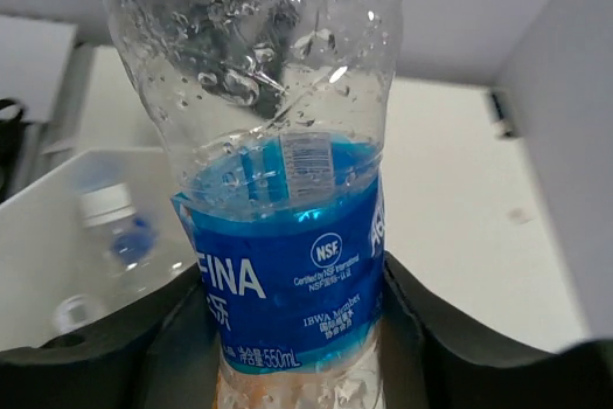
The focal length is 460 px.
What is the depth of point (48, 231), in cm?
29.3
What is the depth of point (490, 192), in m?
0.72
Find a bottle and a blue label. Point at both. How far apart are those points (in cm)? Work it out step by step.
Bottle: at (288, 184), depth: about 10.3 cm
Blue label: at (293, 298), depth: about 10.8 cm
Offset across the image: about 2.7 cm
Depth offset = 10.8 - 10.3 = 0.5 cm
Distance = sqrt(offset across the image^2 + depth offset^2) = sqrt(2.7^2 + 0.5^2) = 2.7 cm
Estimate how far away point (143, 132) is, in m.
0.63
